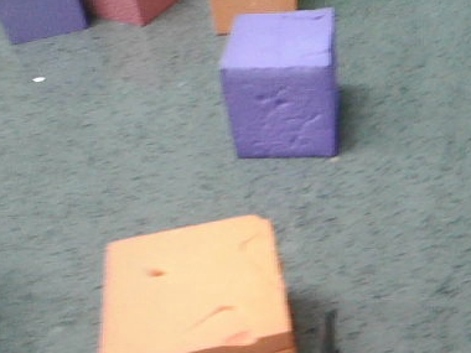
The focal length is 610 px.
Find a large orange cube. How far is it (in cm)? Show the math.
Position in the image: (196, 318)
Edges: (99, 351), (289, 314)
Size in the image = sqrt((289 - 99)^2 + (351 - 314)^2) = 194 px
Physical size: about 6.4 cm
Distance from the camera = focal length * physical size / size in the image = 610 * 6.4 / 194 = 20.1 cm
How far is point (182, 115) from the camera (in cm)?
39.7
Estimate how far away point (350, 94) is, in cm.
39.7
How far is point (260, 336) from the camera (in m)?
0.203
